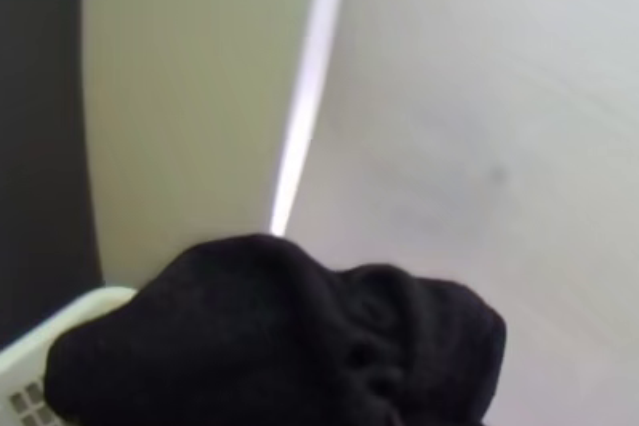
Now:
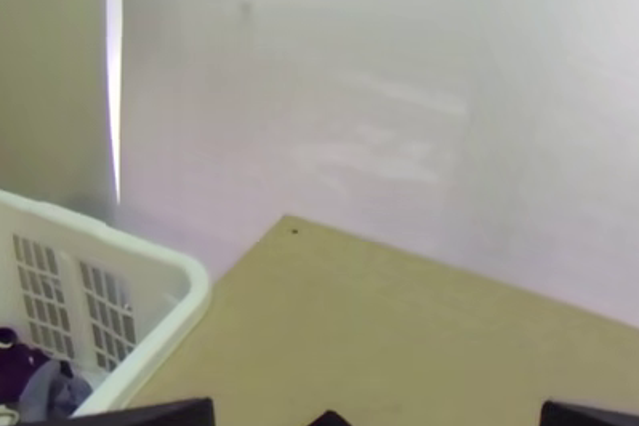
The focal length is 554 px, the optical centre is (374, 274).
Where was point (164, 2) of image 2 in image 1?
[383, 105]
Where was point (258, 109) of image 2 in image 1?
[468, 267]
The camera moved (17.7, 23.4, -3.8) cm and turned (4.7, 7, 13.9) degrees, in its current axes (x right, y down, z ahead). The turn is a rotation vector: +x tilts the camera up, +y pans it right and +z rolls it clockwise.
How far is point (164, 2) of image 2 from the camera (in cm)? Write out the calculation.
In image 1: (383, 105)
Lens distortion: too large to triangulate
Estimated depth ≈ 62.7 cm
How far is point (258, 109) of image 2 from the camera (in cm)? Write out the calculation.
In image 1: (468, 267)
Lens distortion: too large to triangulate
Estimated depth ≈ 66.4 cm
